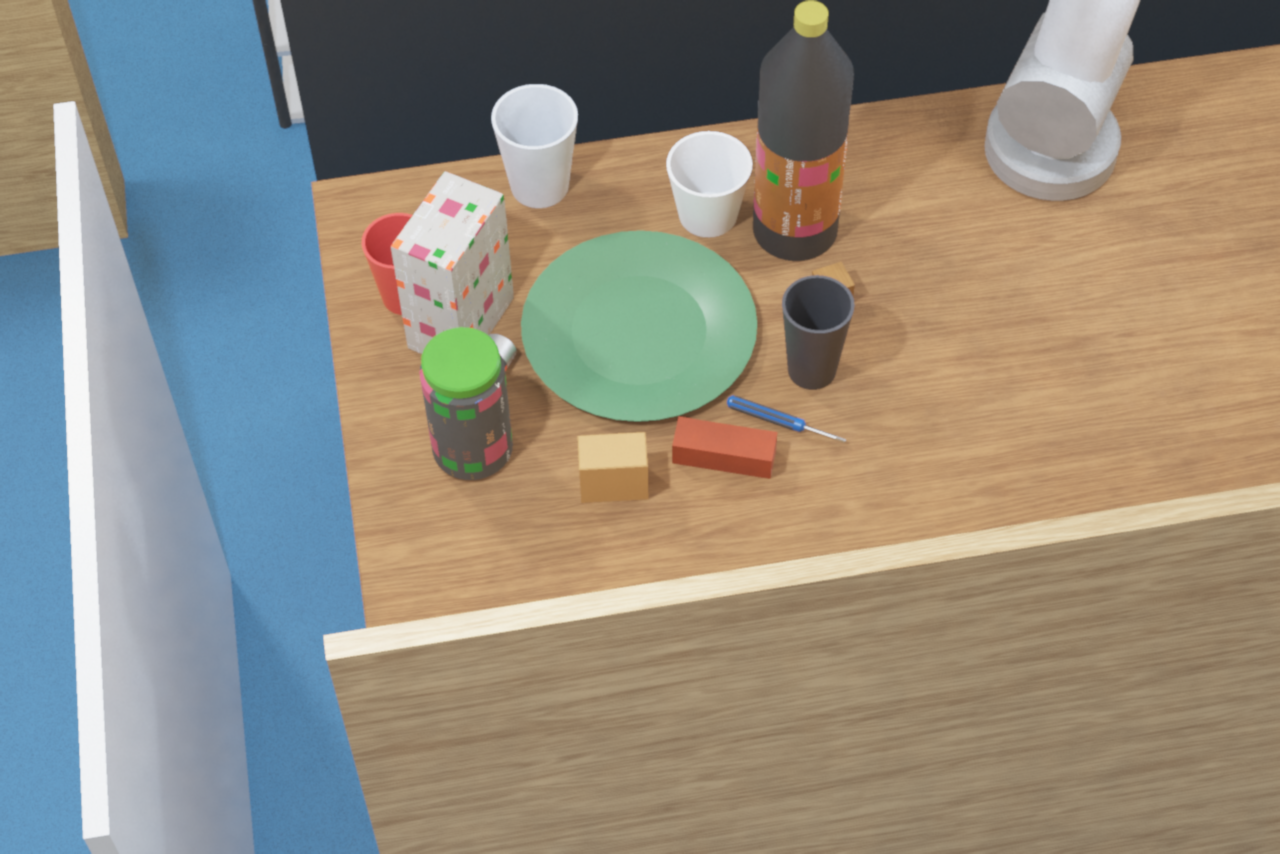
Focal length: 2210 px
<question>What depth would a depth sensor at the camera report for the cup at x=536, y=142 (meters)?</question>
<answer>roughly 2.30 metres</answer>
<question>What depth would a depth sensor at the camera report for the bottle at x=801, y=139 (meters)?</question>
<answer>roughly 2.10 metres</answer>
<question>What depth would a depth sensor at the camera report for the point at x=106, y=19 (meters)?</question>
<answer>roughly 3.52 metres</answer>
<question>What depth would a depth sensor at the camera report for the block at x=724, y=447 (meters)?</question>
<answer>roughly 2.09 metres</answer>
